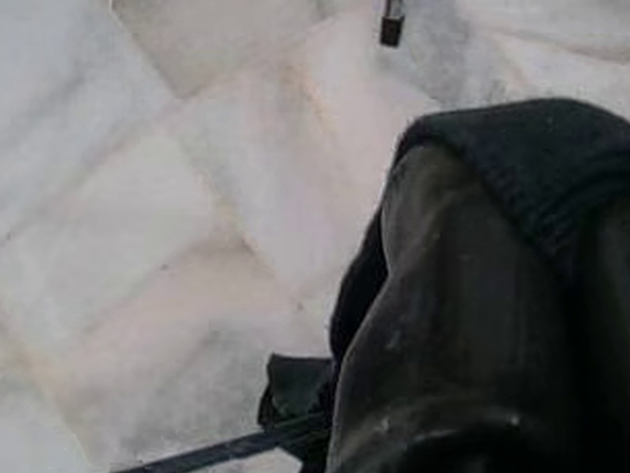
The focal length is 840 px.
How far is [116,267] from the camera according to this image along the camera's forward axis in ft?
3.03

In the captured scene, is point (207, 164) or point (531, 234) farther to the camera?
point (207, 164)

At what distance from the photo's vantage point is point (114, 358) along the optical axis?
89.1 cm

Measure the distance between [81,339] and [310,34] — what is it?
429 mm

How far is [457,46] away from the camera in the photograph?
963 mm

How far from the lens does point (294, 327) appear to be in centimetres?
87.3

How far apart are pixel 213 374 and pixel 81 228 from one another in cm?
22.6

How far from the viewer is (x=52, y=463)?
86.5cm

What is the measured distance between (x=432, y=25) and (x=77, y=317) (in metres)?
0.51

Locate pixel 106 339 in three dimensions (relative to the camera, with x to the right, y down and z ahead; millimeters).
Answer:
(-215, 108, 899)

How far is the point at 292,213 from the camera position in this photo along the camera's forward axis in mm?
916

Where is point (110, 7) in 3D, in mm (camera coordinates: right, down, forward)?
(-243, -275, 1045)

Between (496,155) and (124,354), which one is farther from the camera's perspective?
(124,354)

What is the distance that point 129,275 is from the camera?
3.015 ft

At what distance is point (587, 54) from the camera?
0.94 m

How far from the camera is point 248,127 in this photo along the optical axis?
3.150 ft

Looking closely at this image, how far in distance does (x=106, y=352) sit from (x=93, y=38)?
383 millimetres

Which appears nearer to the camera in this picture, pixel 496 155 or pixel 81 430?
pixel 496 155

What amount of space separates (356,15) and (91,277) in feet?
1.39

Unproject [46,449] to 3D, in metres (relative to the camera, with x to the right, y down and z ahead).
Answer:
(-0.268, 0.215, 0.872)

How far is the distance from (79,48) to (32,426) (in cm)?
44.1
